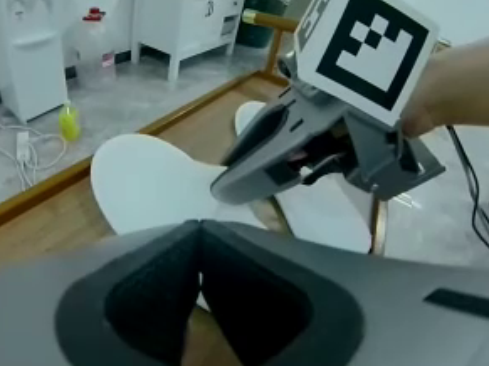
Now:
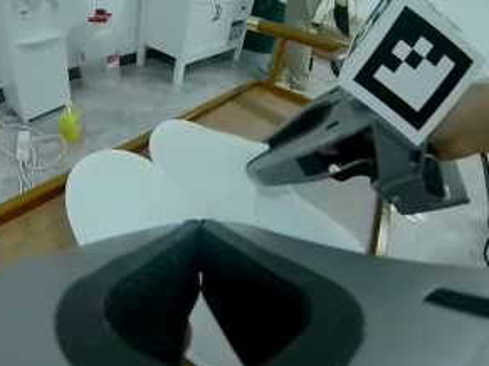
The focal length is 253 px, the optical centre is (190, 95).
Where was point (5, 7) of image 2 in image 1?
[1, 8]
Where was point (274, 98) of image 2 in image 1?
[273, 86]
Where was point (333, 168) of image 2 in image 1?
moved
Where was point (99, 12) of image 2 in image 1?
[93, 11]
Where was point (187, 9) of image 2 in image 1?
[180, 5]
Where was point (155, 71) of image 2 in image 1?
[150, 68]
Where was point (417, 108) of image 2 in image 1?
moved
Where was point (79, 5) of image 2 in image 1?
[73, 5]
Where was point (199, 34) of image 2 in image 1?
[192, 30]
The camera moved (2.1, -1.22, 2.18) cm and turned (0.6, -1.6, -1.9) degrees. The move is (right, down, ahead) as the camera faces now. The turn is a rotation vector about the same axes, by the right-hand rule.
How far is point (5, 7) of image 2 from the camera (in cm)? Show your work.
Match in image 1: (1, 8)
Lens distortion: too large to triangulate
Depth ~ 92.2 cm
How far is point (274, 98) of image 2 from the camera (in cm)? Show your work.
Match in image 1: (273, 86)
Lens distortion: small
Without the rotation = (273, 86) rotated by (-0.6, 1.6, 1.9) degrees = (281, 91)
Parallax in x = 281 - 274 = 7 px, too small to triangulate
Depth ~ 49.8 cm
